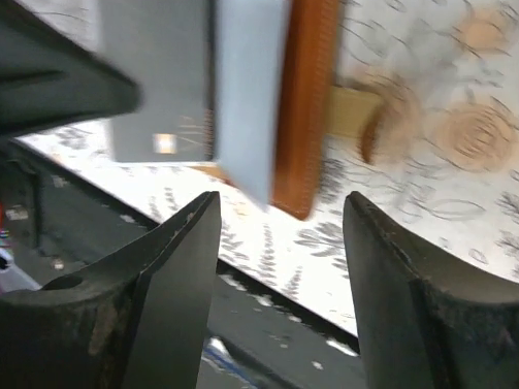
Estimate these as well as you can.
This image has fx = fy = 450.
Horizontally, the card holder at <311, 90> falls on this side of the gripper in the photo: right
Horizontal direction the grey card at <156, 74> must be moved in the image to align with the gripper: right.
